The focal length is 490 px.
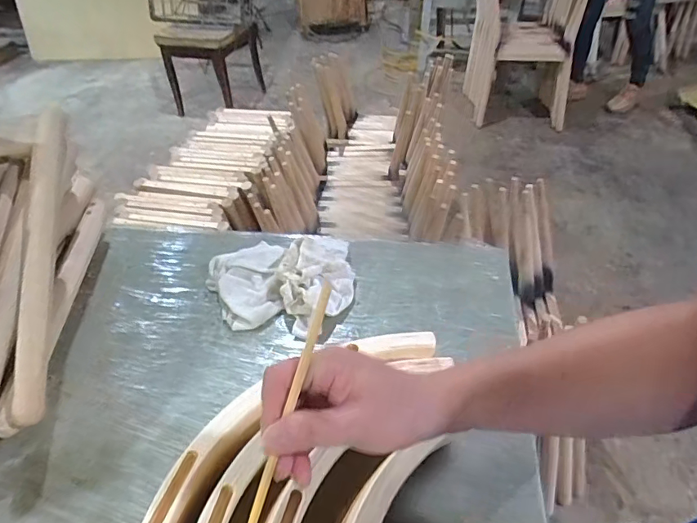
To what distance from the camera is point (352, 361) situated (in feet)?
0.99

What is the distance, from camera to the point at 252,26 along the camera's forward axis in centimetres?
264.5

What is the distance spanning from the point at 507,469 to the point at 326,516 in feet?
0.65

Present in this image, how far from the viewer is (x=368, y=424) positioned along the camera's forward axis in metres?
0.29

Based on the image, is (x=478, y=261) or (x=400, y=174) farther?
(x=400, y=174)

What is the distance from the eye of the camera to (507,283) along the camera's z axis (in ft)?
2.48

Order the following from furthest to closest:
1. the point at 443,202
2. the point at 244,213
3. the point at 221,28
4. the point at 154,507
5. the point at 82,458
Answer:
the point at 221,28 > the point at 244,213 > the point at 443,202 > the point at 82,458 > the point at 154,507

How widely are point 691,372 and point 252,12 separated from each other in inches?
107.58

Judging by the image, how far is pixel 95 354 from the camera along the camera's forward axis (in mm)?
673

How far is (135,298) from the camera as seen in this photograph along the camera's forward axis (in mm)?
758

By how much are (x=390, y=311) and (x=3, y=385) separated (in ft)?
1.62

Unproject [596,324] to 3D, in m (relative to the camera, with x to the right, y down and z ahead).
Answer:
(0.178, 0.045, 0.366)

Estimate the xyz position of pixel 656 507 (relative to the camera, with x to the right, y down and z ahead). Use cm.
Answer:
(76.2, 61.0, 127.5)

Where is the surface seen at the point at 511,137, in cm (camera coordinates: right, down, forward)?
(84.8, -65.0, 264.5)

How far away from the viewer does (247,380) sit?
2.099 feet

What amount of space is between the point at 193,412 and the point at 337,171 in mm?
1282

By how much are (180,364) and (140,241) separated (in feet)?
1.00

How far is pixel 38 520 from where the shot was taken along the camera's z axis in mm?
512

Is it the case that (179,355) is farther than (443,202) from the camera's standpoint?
No

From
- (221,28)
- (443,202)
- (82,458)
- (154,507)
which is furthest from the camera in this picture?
(221,28)

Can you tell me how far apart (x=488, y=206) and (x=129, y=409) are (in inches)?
34.81

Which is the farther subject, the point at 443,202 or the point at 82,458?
the point at 443,202

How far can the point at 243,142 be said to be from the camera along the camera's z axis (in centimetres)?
185.6
